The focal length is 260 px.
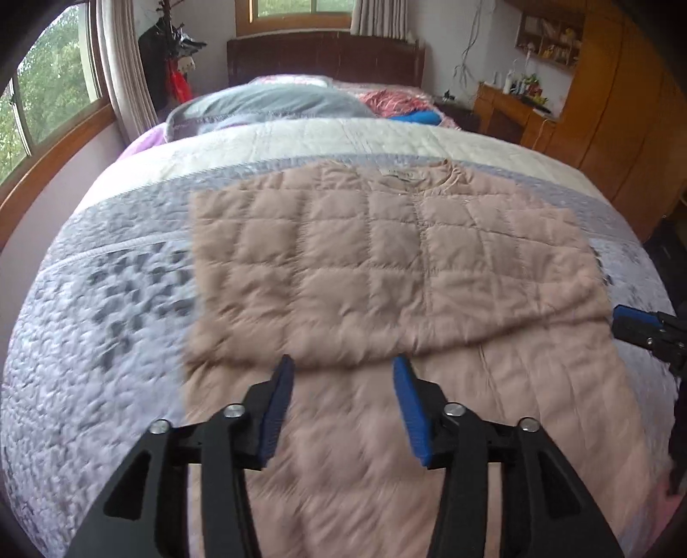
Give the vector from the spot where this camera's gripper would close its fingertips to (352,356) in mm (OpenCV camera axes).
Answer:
(7, 8, 44)

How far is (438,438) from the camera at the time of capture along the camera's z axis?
0.222 ft

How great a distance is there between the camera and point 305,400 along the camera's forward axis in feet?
0.505

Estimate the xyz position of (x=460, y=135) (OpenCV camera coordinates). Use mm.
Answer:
(259, -347, 466)

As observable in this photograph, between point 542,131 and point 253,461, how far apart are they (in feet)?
7.571

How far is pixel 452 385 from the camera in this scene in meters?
0.164

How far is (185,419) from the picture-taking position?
154 mm

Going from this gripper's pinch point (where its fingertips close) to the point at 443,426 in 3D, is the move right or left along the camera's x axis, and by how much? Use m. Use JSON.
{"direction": "right", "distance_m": 0.032}

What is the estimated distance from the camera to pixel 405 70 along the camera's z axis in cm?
169.7

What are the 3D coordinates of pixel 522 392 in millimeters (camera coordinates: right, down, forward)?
(139, 77, 159)

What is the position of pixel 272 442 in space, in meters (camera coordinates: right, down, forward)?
(-0.023, 0.048, 0.073)

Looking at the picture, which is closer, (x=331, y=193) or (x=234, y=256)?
(x=234, y=256)

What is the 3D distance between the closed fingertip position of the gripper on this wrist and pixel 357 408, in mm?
45

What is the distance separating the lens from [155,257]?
0.240 metres

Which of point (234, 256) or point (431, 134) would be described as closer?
point (234, 256)

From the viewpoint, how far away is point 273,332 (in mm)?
179

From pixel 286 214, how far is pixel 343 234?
0.202ft

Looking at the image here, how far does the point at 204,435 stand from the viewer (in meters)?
0.062

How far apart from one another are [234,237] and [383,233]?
0.462 ft

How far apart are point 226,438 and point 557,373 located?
0.245 meters

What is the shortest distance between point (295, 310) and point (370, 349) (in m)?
0.060

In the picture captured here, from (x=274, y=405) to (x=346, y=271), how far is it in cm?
14.7

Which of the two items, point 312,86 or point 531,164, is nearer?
point 531,164

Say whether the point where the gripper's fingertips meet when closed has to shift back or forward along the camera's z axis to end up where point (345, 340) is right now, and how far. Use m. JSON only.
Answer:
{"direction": "forward", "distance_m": 0.050}

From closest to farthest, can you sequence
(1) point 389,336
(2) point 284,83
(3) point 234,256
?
(1) point 389,336, (3) point 234,256, (2) point 284,83

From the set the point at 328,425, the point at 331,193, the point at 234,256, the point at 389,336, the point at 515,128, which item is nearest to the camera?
the point at 328,425

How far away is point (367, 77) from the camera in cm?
175.7
